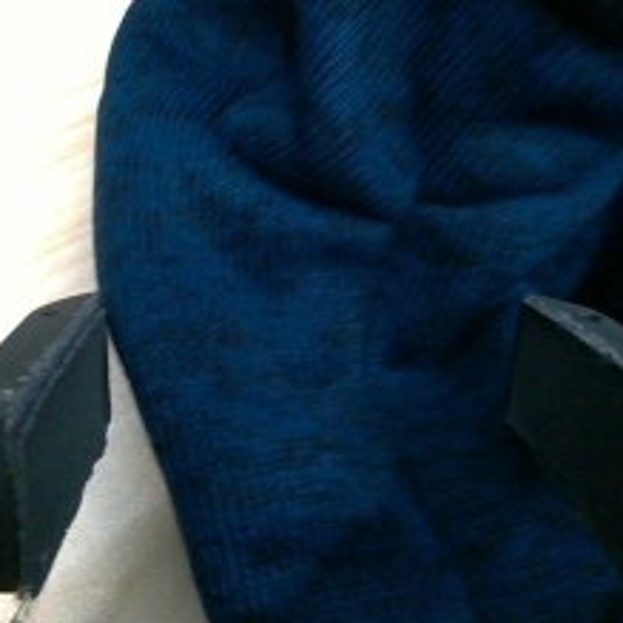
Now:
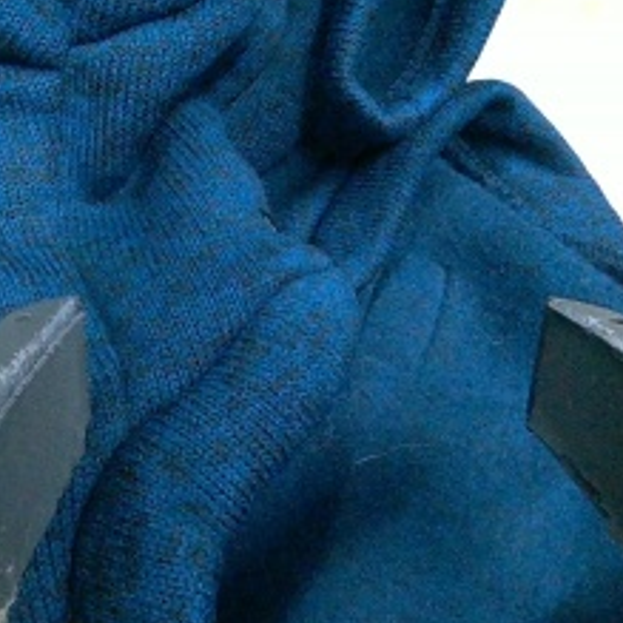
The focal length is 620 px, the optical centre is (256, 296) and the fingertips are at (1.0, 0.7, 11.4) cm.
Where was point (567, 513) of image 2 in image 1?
out of view
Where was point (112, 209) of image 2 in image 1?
[416, 377]
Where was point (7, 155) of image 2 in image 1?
[328, 312]
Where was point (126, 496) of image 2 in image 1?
out of view
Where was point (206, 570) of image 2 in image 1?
out of view
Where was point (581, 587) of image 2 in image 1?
out of view
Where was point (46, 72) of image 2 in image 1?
[383, 225]
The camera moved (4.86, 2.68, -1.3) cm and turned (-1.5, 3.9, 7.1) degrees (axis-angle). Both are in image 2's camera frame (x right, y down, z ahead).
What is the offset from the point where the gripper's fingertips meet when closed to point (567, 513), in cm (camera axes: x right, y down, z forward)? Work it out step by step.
Same point in image 1: out of view, so can't triangulate
Depth by eye ≈ 12.2 cm
Right of the camera = (x - centre x) × depth / focal length = (567 - 256) × 12.2 / 620 = 6.1 cm
Down from the camera = (y - centre y) × depth / focal length = (513 - 296) × 12.2 / 620 = 4.3 cm
From the fingertips = (right, down, depth) - fingertips = (6.1, 4.3, 12.2) - (1.0, 0.7, 11.4) = (5.1, 3.6, 0.8) cm
Would the fingertips close on that exact spot? no
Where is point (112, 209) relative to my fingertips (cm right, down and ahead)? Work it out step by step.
Same point in image 1: (416, 377)
Lens distortion: small
With the camera's turn undone = (416, 377) rotated by (1.5, -3.9, -7.1) degrees = (379, 342)
Disparity in x = 379 - 112 = 267 px
Pixels from centre = 379 - 256 = 123 px
Depth = (focal length × move right - pixels from centre × move ahead) / disparity = (620 × 4.86 - 123 × (-1.3)) / 267 = (3013.2 - (-159.9)) / 267 = 3173.1 / 267 = 11.9 cm
Right of the camera = (x - centre x) × depth / focal length = (112 - 256) × 11.9 / 620 = -2.8 cm
Down from the camera = (y - centre y) × depth / focal length = (209 - 296) × 11.9 / 620 = -1.7 cm
From the fingertips = (right, down, depth) - fingertips = (-2.8, -1.7, 11.9) - (1.0, 0.7, 11.4) = (-3.8, -2.4, 0.5) cm
Would the fingertips close on that exact spot? no
